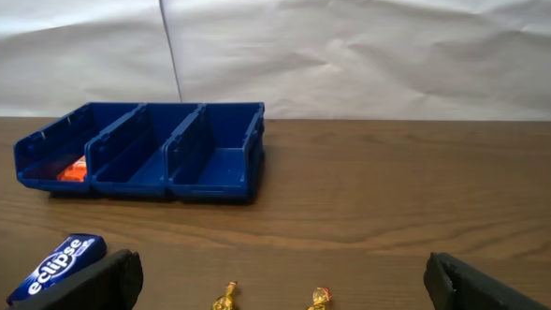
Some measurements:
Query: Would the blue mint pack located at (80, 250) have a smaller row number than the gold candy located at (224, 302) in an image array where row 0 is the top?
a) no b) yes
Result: b)
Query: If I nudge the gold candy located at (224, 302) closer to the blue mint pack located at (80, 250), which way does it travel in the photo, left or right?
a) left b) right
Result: a)
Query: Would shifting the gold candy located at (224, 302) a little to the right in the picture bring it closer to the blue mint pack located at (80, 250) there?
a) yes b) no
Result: b)
